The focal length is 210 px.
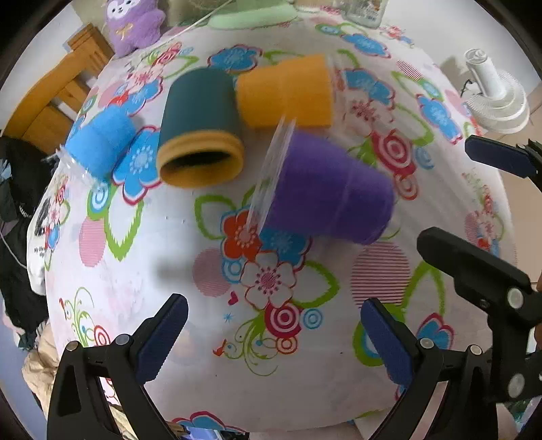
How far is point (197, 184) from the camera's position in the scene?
0.163m

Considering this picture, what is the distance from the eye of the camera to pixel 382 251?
15.5 cm

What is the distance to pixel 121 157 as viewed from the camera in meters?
0.180

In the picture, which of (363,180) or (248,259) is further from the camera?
(248,259)

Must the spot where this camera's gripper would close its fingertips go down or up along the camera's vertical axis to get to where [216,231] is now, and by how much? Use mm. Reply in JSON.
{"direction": "up", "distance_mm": 38}

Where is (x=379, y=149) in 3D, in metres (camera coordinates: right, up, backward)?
(0.102, 0.083, -0.170)

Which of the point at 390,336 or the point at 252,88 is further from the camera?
the point at 252,88

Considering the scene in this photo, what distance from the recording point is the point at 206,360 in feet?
0.476

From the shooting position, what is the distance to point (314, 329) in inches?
5.79

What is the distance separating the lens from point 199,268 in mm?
158

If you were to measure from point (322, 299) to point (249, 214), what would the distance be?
0.087m

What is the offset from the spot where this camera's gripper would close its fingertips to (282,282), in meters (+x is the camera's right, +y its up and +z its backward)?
(0.007, 0.000, -0.023)

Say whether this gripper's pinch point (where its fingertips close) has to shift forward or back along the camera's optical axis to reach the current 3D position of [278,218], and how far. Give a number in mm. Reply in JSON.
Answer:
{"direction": "back", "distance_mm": 22}

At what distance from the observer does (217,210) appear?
0.541ft

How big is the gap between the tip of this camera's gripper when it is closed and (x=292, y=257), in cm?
3.5

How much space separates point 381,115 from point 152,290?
0.286 meters

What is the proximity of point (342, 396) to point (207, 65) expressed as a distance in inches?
15.96

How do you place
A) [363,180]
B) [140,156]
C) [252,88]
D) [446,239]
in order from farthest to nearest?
[140,156] > [252,88] > [363,180] > [446,239]

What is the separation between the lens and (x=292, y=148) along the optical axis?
0.093m

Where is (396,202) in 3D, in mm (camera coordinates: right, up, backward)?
(110, 30, -161)

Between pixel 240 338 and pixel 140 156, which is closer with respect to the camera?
pixel 240 338

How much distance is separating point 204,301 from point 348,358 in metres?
0.127

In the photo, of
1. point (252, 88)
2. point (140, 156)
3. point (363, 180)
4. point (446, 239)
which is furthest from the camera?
point (140, 156)

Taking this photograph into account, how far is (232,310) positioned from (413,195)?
0.190 metres

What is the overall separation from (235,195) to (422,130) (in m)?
0.225

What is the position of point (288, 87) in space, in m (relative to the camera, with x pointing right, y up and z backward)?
(0.011, 0.107, -0.122)

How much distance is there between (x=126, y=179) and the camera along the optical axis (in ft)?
0.572
